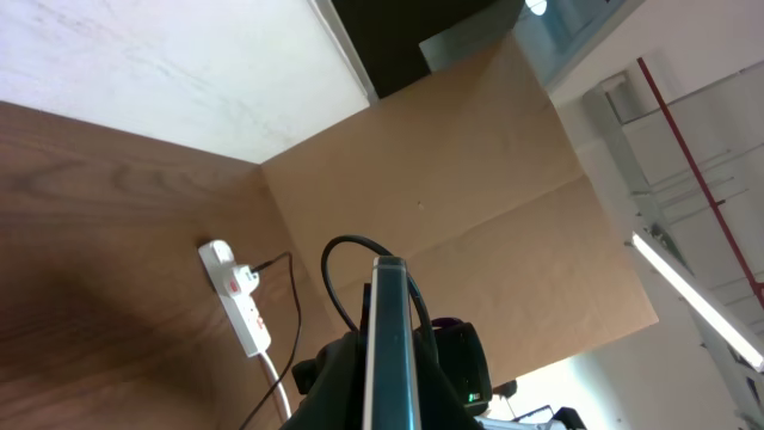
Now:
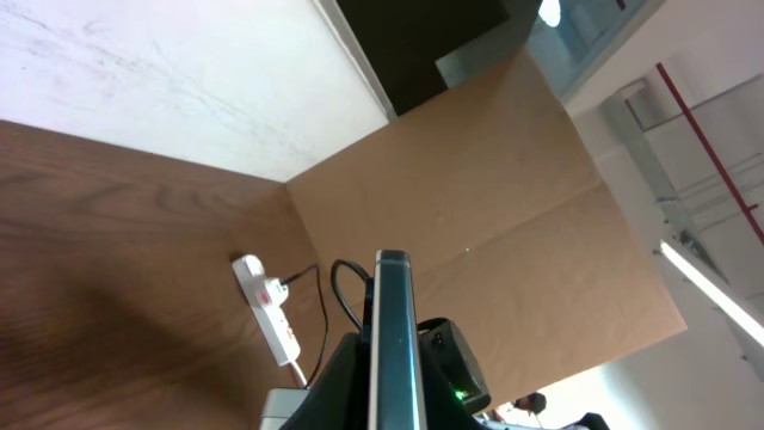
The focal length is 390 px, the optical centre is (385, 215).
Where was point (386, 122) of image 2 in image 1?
[367, 105]
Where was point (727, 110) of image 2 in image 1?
[702, 107]
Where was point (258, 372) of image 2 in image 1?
[225, 363]
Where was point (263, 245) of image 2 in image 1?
[233, 230]
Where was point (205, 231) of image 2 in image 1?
[171, 214]
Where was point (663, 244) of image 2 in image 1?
[634, 236]
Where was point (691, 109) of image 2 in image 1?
[668, 104]
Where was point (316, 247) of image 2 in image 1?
[292, 233]
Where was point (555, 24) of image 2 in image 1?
[541, 12]
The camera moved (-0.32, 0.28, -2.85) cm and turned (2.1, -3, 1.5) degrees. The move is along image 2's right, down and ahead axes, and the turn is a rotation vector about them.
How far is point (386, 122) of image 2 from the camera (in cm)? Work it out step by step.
Match in image 1: (367, 105)
Lens distortion: small
Corrected for the turn = (367, 105) rotated by (-2.1, 3, -1.5) degrees = (385, 121)
Parallax in x = 385 - 386 = -1 px, too small to triangulate
Estimated depth ≈ 107.2 cm
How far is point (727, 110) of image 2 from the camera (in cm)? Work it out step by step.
Match in image 1: (702, 107)
Lens distortion: small
Corrected for the turn = (702, 107) rotated by (-2.1, 3, -1.5) degrees = (731, 109)
Parallax in x = 731 - 727 = 4 px, too small to triangulate
Estimated depth ≈ 254.1 cm
